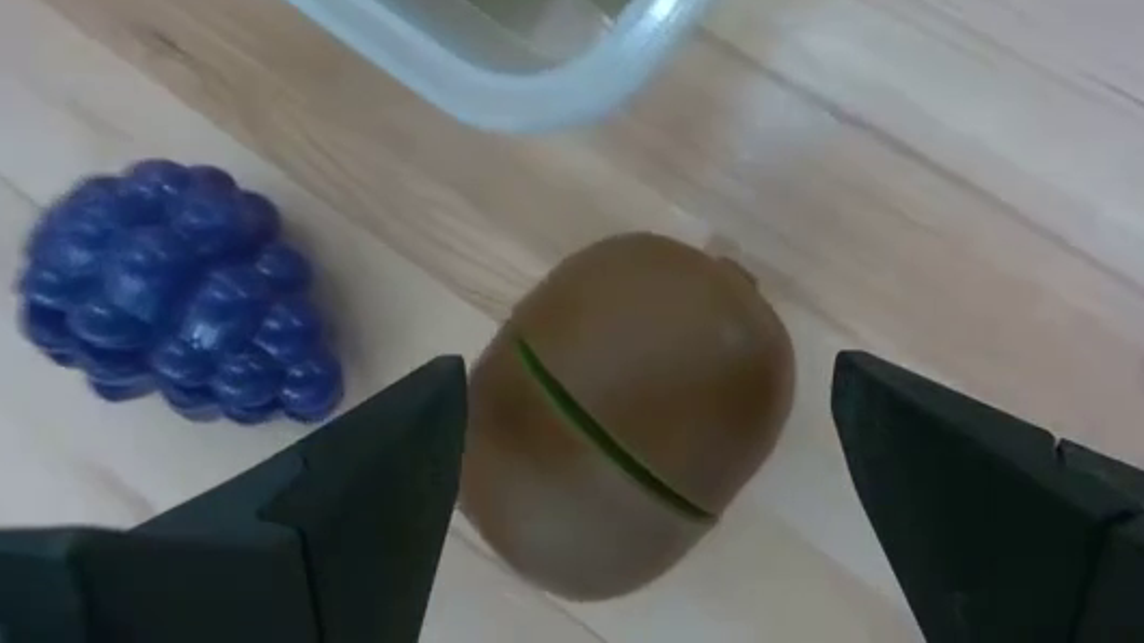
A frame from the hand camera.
**Question:** What's the grasp width for the brown kiwi seen at (637, 415)? A rough figure will do.
**Answer:** 0.06 m

**Question:** What's the range from the camera to the brown kiwi seen at (637, 415)? A rough figure will do.
**Answer:** 0.11 m

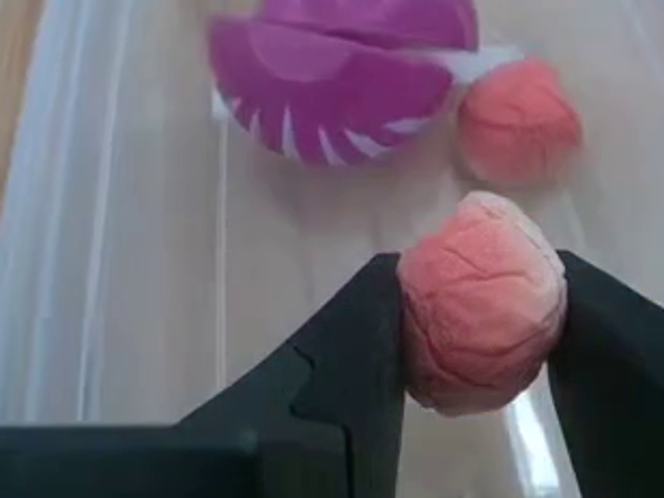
**Question:** What's the grasp width for the small pink ball seen at (518, 121)? A rough figure will do.
**Answer:** 0.03 m

**Question:** What's the range from the camera to the small pink ball seen at (518, 121)? A rough figure will do.
**Answer:** 0.15 m

